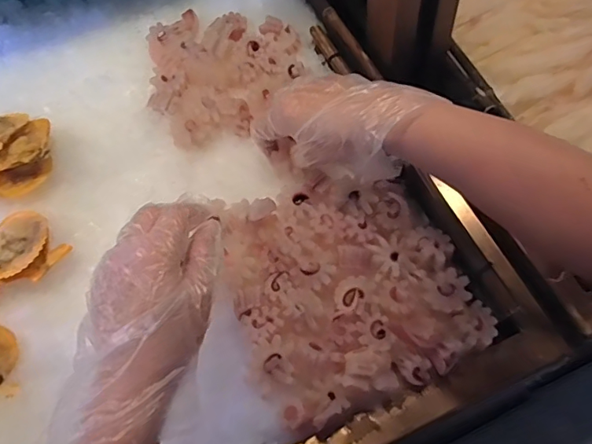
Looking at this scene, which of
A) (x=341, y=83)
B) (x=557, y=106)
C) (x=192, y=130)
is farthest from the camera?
(x=557, y=106)

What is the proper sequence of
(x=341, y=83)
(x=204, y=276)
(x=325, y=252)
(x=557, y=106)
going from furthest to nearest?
(x=557, y=106), (x=325, y=252), (x=341, y=83), (x=204, y=276)

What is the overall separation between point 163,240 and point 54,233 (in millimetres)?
185

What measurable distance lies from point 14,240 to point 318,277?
0.261 metres

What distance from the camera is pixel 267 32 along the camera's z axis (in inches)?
20.47

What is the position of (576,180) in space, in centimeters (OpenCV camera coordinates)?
(17.5, -2.6, 30.7)

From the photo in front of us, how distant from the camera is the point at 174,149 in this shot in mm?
479

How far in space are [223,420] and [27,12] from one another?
0.488 meters

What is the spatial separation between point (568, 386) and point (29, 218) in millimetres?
564

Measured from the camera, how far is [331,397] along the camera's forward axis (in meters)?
0.386

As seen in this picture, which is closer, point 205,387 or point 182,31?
point 205,387

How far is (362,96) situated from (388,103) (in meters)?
0.026

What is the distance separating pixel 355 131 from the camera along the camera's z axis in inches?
14.18

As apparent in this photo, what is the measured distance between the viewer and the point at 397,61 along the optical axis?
46.7cm

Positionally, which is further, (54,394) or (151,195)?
(151,195)

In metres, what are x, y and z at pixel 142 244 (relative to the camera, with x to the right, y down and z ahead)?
(-0.096, 0.014, 0.305)

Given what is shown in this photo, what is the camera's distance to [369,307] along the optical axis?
413 mm

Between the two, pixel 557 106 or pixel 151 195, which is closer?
pixel 151 195

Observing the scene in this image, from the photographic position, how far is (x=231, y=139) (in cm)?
49.5

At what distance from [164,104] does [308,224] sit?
0.636ft

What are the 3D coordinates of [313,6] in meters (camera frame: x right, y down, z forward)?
(0.019, -0.245, 0.542)

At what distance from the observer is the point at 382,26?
1.473 ft

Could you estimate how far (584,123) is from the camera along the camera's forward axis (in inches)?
20.32
